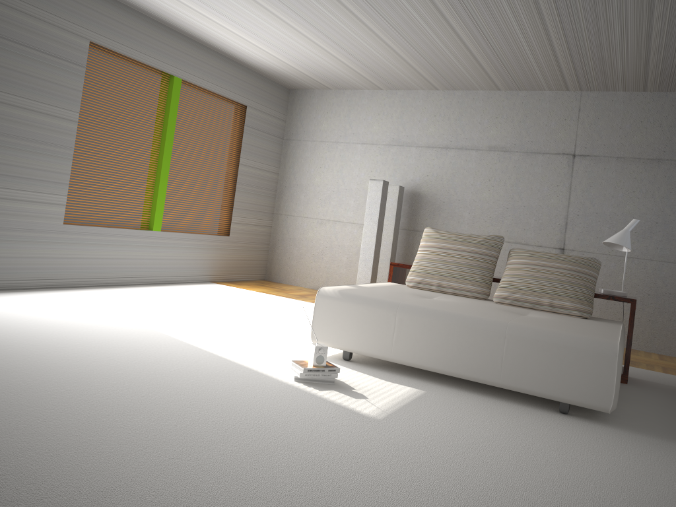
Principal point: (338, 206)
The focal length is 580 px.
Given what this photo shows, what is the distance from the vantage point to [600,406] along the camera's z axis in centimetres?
356

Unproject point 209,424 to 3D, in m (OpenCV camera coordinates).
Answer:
(-0.61, 1.02, 2.75)

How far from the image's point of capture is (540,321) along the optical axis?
412cm

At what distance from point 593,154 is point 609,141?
0.78ft

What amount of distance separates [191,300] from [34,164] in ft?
6.86

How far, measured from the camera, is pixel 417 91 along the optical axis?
8554mm

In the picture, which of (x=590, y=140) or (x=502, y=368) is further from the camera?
(x=590, y=140)

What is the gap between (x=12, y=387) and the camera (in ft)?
9.55

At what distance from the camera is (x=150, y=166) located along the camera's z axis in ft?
23.8

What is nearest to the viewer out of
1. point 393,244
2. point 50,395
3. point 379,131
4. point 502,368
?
point 50,395

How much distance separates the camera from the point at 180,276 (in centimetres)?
767

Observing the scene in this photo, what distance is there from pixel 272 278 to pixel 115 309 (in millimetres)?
4195

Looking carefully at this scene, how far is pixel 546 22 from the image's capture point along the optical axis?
5456 millimetres

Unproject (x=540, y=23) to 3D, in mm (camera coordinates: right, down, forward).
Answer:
(1904, -1725, 5491)

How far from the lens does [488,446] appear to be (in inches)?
116

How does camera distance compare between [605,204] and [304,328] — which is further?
[605,204]

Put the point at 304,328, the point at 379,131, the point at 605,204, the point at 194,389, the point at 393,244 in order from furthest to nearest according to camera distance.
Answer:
the point at 379,131 > the point at 393,244 > the point at 605,204 > the point at 304,328 > the point at 194,389

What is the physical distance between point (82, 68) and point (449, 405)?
4917 millimetres

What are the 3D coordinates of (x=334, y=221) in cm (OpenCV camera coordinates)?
(-6, 23, 898)

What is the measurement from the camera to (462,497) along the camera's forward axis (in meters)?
2.31

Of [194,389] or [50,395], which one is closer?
[50,395]

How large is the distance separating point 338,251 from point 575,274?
4.43m

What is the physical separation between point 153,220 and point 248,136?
2164 millimetres
